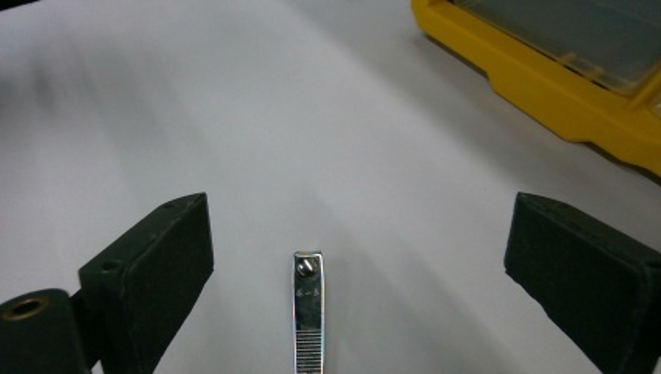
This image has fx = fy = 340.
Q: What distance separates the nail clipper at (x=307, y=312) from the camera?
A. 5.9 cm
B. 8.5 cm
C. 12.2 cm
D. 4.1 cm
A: C. 12.2 cm
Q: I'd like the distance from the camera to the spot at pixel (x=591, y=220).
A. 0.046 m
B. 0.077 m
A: B. 0.077 m
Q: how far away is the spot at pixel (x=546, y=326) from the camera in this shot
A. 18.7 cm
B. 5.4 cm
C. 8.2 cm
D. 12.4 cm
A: D. 12.4 cm
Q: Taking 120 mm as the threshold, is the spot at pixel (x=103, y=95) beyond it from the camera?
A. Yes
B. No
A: A. Yes
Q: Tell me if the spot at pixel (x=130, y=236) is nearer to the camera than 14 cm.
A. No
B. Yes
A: B. Yes
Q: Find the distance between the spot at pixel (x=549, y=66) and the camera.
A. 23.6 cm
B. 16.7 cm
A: B. 16.7 cm
